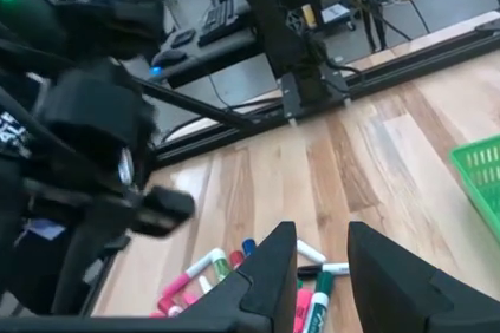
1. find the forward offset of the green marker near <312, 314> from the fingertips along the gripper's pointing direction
19.9 cm
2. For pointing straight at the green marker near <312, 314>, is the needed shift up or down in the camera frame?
down
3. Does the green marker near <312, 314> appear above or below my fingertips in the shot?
below
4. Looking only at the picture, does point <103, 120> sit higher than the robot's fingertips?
yes
